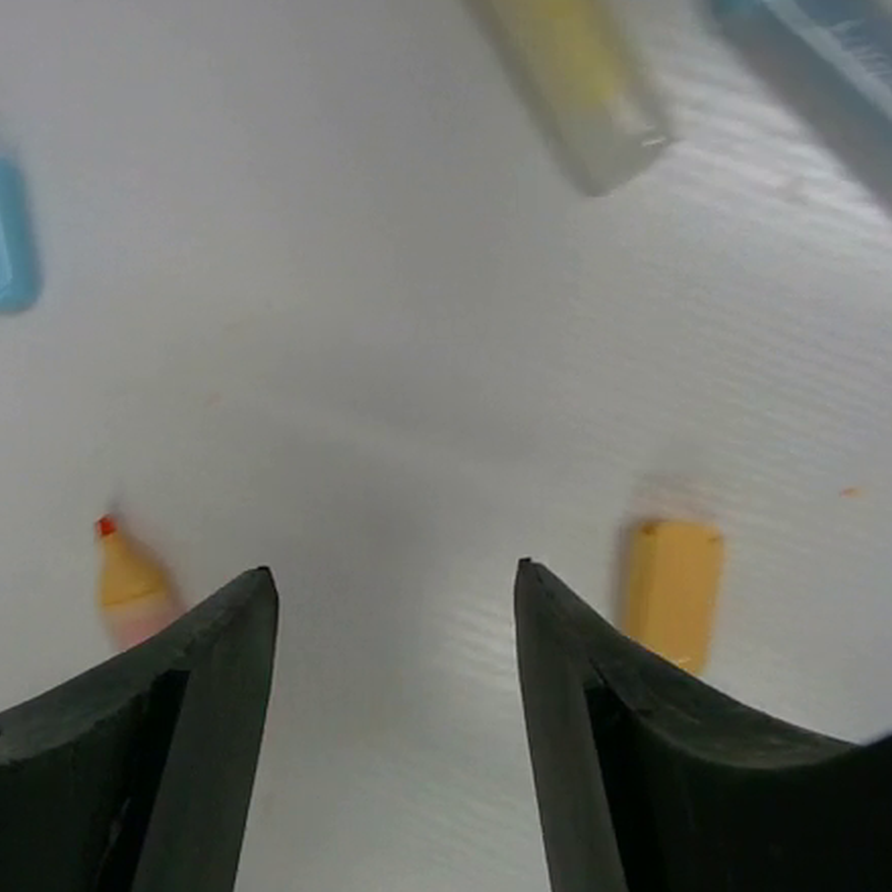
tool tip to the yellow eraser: 9.1 centimetres
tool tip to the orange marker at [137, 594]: 12.0 centimetres
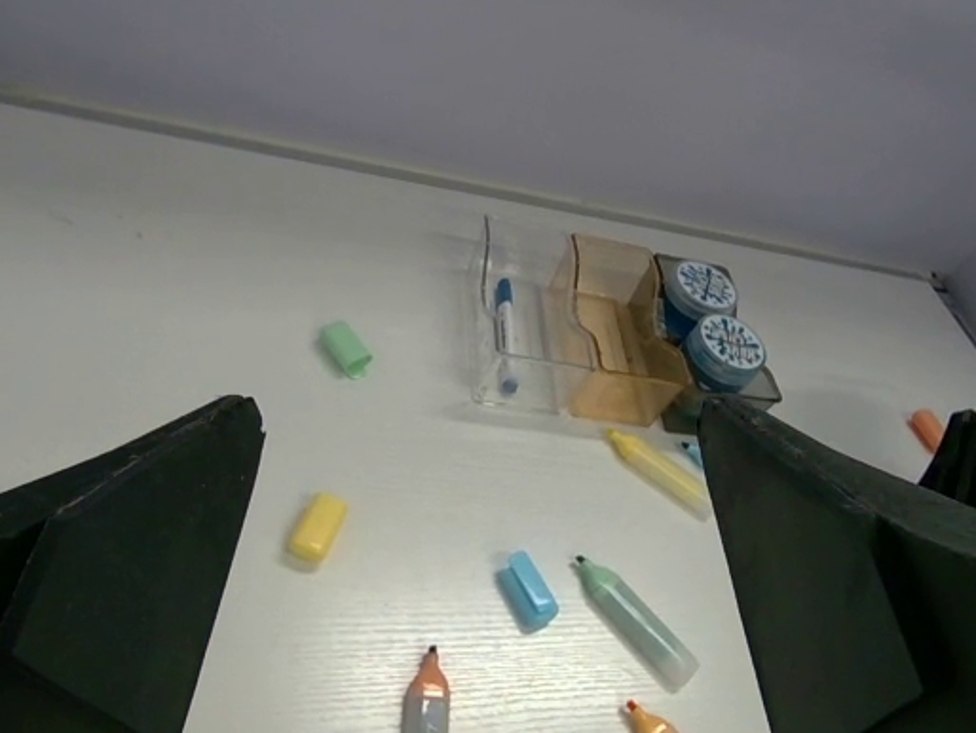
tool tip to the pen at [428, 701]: 32.3 centimetres
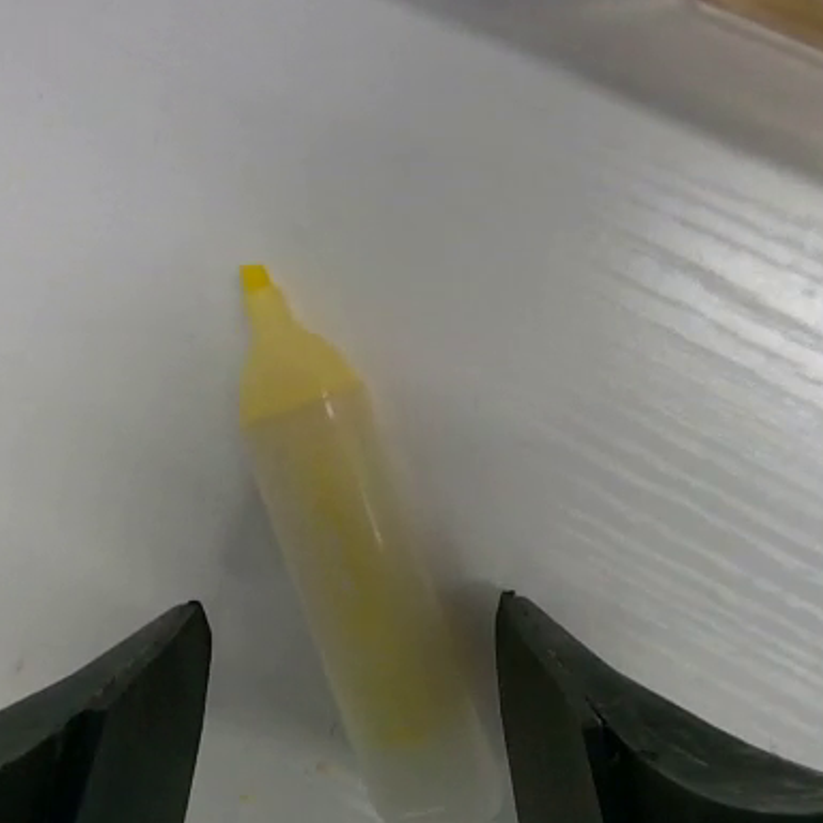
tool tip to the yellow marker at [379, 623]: 0.6 centimetres
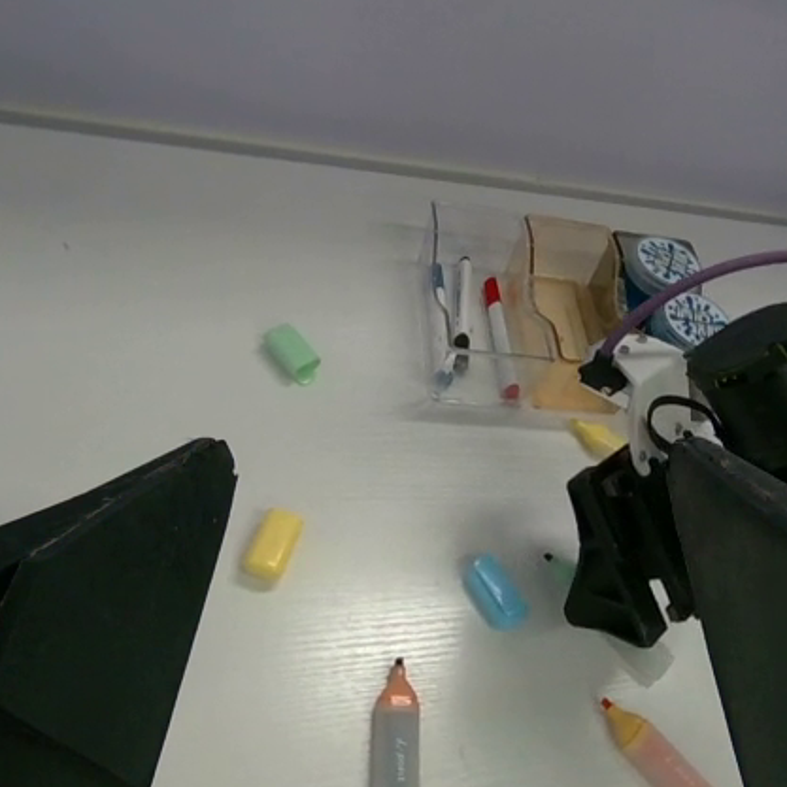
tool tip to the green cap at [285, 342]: 39.8 centimetres
